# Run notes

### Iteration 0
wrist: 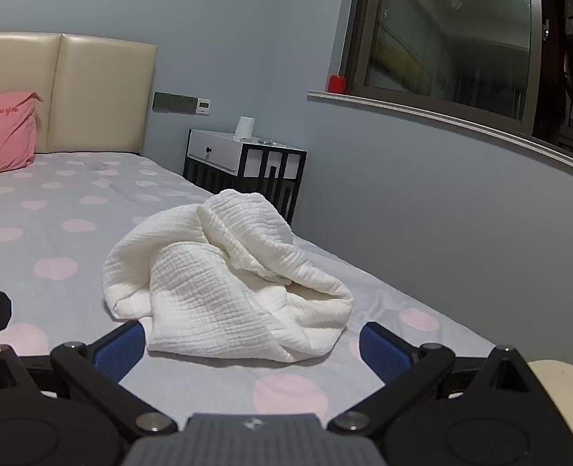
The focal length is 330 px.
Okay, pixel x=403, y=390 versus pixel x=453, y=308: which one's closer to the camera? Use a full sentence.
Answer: Pixel x=403, y=390 and pixel x=453, y=308 differ in depth, and the closer of them is pixel x=403, y=390.
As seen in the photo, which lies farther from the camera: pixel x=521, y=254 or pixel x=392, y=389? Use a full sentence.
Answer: Looking at pixel x=521, y=254 and pixel x=392, y=389, the one further back is pixel x=521, y=254.
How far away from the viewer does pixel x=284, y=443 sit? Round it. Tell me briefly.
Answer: Pixel x=284, y=443 is at a depth of 5 centimetres.

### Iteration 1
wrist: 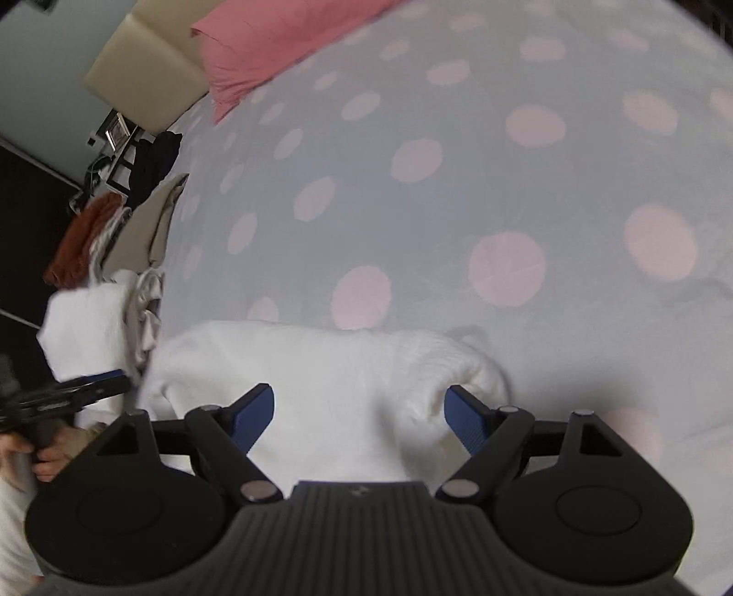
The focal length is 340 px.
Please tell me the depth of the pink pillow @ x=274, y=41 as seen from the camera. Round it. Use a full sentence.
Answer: Along the camera's viewing axis, the pink pillow @ x=274, y=41 is 72 centimetres out.
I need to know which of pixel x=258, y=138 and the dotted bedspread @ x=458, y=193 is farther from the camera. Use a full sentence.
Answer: Between the dotted bedspread @ x=458, y=193 and pixel x=258, y=138, the one that lies farther from the camera is pixel x=258, y=138.
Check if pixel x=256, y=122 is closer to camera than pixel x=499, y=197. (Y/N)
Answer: N.
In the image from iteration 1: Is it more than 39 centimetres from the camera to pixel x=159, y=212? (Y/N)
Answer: Y.

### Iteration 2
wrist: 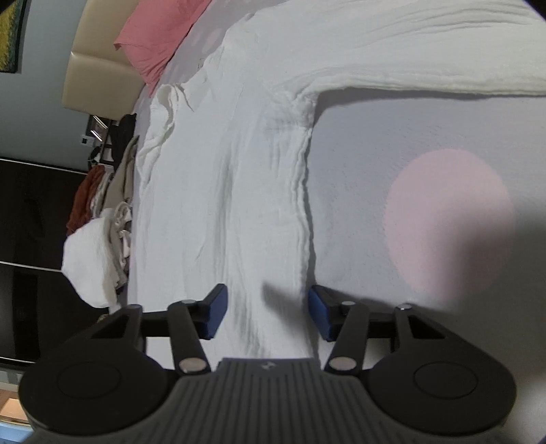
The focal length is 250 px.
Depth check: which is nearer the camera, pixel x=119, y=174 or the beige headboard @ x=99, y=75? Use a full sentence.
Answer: Comparing pixel x=119, y=174 with the beige headboard @ x=99, y=75, the nearer to the camera is pixel x=119, y=174.
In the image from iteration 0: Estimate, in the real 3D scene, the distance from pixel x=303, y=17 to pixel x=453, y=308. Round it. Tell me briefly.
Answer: As the crow flies, pixel x=303, y=17 to pixel x=453, y=308 is 173 centimetres.
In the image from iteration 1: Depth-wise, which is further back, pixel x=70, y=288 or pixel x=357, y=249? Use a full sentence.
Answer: Of pixel x=70, y=288 and pixel x=357, y=249, the one farther from the camera is pixel x=70, y=288.
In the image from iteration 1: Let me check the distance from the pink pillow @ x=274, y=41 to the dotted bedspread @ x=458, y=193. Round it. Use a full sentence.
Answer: The direct distance between the pink pillow @ x=274, y=41 and the dotted bedspread @ x=458, y=193 works out to 81 centimetres.
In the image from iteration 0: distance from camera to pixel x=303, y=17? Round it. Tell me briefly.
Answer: Pixel x=303, y=17 lies at roughly 169 centimetres from the camera.
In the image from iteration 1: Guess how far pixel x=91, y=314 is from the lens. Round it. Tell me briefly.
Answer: Pixel x=91, y=314 lies at roughly 51 centimetres from the camera.
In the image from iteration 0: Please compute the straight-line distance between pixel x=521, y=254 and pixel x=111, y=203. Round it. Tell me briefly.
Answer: Pixel x=521, y=254 and pixel x=111, y=203 sit about 133 centimetres from each other.
